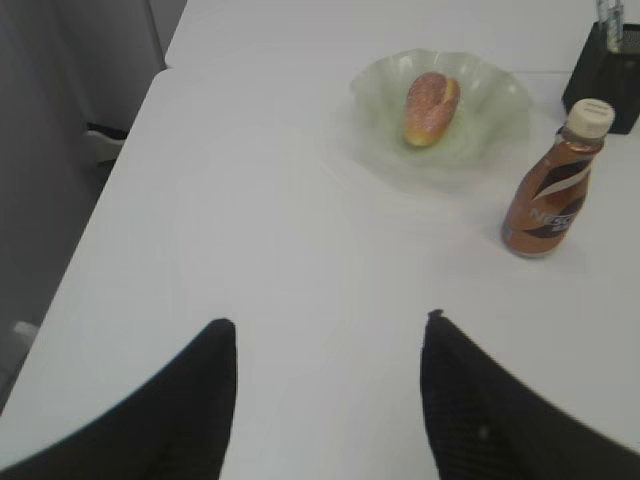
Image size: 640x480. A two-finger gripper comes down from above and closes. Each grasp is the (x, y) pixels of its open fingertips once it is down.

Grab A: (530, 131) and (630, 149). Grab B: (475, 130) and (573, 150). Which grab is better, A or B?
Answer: A

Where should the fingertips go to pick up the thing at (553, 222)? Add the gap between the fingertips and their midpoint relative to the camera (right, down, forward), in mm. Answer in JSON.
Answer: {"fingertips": [[541, 131], [613, 157]], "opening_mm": 58, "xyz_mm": [209, -65, 404]}

